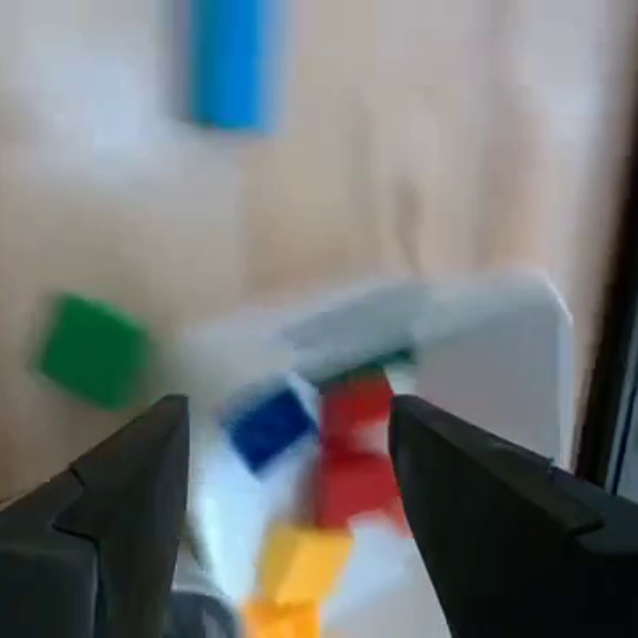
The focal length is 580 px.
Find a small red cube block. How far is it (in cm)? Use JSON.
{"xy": [358, 488], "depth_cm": 25.4}
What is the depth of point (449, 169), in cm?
25.9
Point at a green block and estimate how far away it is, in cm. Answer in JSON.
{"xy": [94, 353], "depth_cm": 21.2}
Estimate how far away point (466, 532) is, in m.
0.078
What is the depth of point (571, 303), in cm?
32.0
